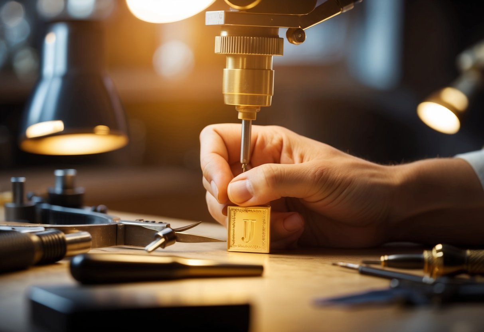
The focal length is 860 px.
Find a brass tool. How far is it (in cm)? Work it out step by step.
Location: (151, 268)
Endpoints: (70, 266), (261, 269)
Size in the image = √((261 − 70)² + (269 − 266)²) = 191 px
Actual size ≈ 10.5 cm
Distance from the camera = focal length × actual size / size in the image = 860 × 10.5 / 191 = 47.3 cm
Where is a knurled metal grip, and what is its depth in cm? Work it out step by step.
Location: (249, 45)
Endpoints: (215, 44), (283, 46)
Size in the image = √((283 − 215)² + (46 − 44)²) = 68 px
Actual size ≈ 4.4 cm
Distance from the camera = focal length × actual size / size in the image = 860 × 4.4 / 68 = 55.6 cm
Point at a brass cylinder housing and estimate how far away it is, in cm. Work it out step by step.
Location: (249, 64)
Endpoints: (247, 105), (249, 26)
Size in the image = √((249 − 247)² + (105 − 26)²) = 79 px
Actual size ≈ 5.0 cm
Distance from the camera = focal length × actual size / size in the image = 860 × 5.0 / 79 = 54.4 cm
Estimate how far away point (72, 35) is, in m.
0.703
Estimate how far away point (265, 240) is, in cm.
57.6
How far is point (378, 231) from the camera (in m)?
0.631
